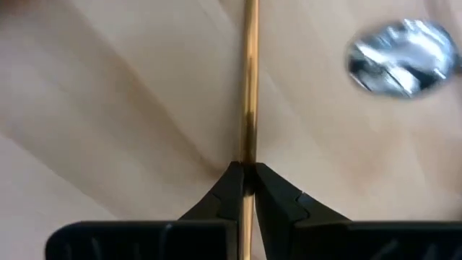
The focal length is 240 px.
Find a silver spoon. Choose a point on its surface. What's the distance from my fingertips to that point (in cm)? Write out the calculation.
Where the fingertips would meet: at (251, 171), depth ≈ 10.9 cm
Silver spoon: at (403, 61), depth ≈ 11.0 cm
Ahead = object depth - fingertip depth = 11.0 - 10.9 = 0.1 cm
Right of the fingertips ≈ 7.2 cm
Down from the fingertips ≈ -5.2 cm
Straight-line distance = sqrt(ahead^2 + right^2 + down^2) = sqrt(0.1^2 + 7.2^2 + (-5.2)^2) = 8.9 cm
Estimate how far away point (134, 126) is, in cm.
9.4
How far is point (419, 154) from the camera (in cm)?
13.6
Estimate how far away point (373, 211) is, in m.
0.139
